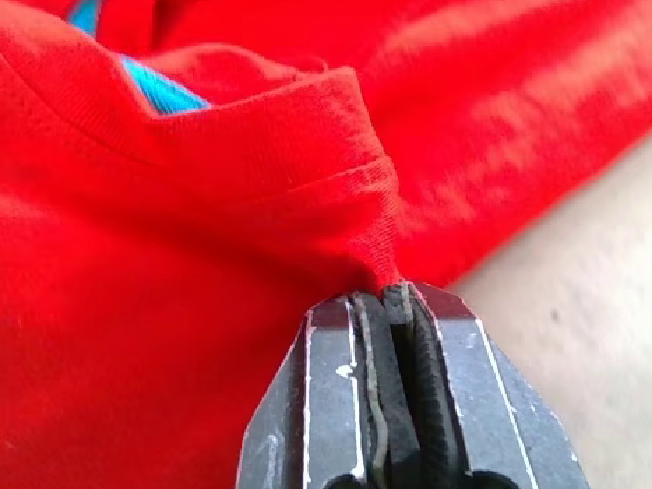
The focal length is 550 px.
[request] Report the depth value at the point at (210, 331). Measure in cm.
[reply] Roughly 10.7 cm
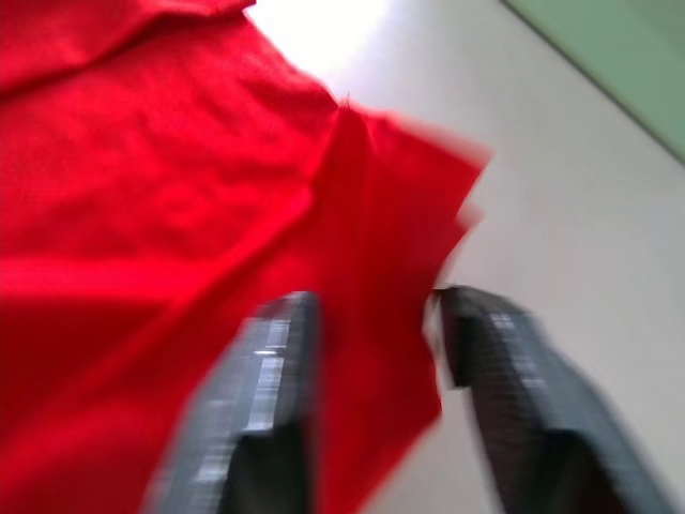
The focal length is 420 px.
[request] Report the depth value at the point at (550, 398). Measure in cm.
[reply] Roughly 6.2 cm
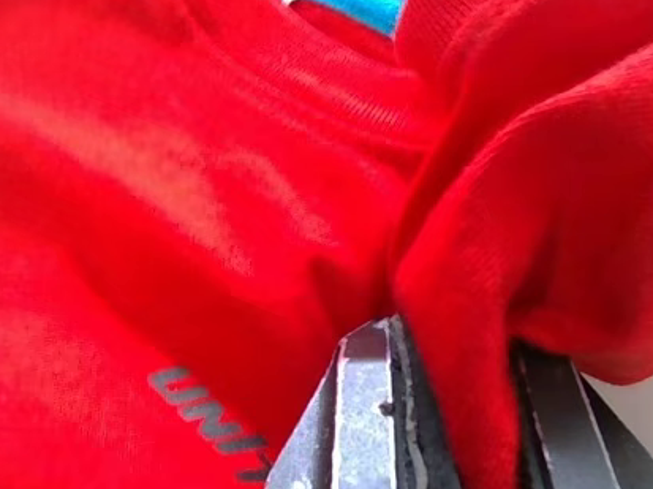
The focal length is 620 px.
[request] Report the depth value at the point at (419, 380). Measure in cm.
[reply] Roughly 7.1 cm
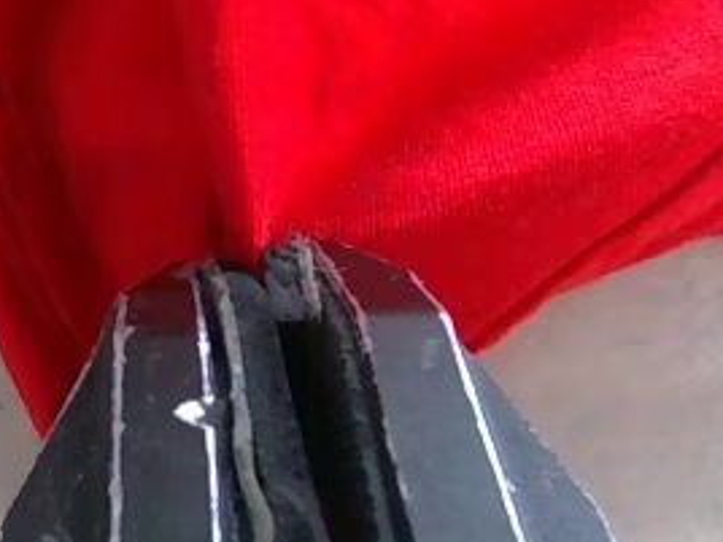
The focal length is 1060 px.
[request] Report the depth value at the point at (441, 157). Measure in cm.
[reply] Roughly 10.7 cm
